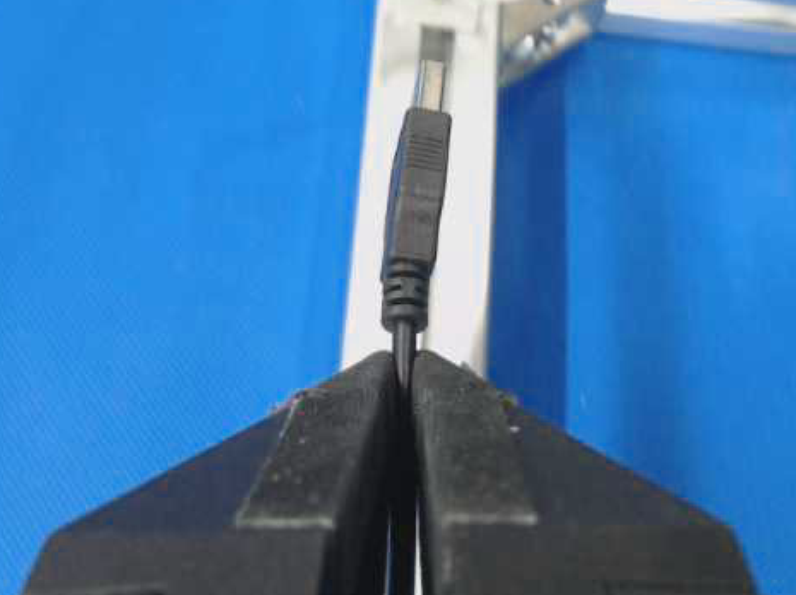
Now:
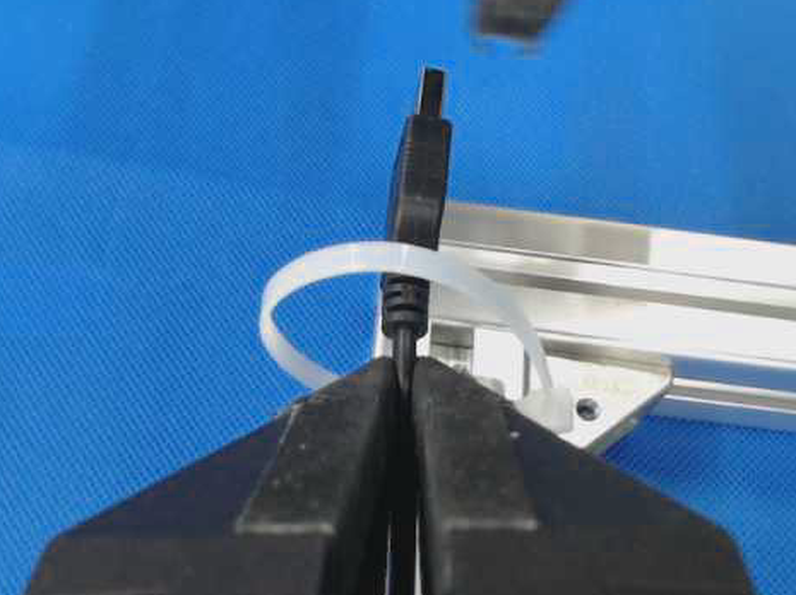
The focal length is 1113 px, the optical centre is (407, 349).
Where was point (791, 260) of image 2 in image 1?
out of view
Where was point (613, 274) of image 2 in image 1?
out of view
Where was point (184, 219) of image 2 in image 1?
out of view
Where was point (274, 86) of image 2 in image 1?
out of view
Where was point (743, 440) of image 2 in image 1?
[676, 55]
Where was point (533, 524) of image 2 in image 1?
on the gripper
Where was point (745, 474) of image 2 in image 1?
[676, 77]
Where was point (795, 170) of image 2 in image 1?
out of view
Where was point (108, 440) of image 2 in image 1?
[183, 45]
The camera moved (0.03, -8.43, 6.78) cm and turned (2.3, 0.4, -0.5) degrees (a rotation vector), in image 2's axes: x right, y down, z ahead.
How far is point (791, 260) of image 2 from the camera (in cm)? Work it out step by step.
In image 1: out of view, so can't triangulate
Depth ≈ 21.7 cm
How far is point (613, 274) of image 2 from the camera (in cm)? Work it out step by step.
In image 1: out of view, so can't triangulate
Depth ≈ 21.4 cm
